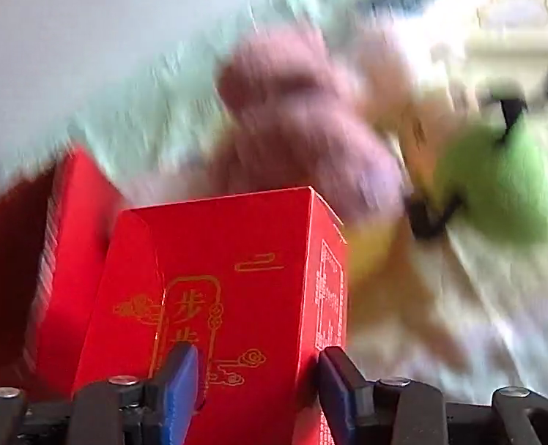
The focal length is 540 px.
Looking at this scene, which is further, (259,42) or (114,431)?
(259,42)

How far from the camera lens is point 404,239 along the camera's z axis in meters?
0.345

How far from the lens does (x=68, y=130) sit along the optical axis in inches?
28.67

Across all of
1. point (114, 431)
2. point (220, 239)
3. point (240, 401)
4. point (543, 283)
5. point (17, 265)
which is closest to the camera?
point (114, 431)

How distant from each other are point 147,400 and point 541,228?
0.744 ft

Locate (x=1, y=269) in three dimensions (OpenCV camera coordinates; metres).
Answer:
(-0.233, 0.040, 0.426)

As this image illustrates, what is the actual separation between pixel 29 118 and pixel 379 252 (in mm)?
644

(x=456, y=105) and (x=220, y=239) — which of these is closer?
(x=220, y=239)

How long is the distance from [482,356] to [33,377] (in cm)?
22.8

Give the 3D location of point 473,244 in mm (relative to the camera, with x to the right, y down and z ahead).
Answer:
(122, 13, 319)

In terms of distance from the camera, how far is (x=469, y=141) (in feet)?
0.893

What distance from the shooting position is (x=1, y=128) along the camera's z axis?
2.503 ft

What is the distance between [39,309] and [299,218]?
0.165m

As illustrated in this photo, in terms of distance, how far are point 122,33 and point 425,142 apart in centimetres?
54.0

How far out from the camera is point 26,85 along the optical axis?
725mm

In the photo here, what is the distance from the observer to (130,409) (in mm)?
88

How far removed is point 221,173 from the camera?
31.5cm

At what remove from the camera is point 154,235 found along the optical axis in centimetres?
16.6

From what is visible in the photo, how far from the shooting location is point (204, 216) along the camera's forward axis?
16.7 cm

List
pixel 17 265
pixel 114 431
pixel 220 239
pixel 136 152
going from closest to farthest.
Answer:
pixel 114 431, pixel 220 239, pixel 17 265, pixel 136 152

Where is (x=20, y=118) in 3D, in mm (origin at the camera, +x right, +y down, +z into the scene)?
(-385, -158, 759)

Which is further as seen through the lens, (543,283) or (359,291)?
(359,291)

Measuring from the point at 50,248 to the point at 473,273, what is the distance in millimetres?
244
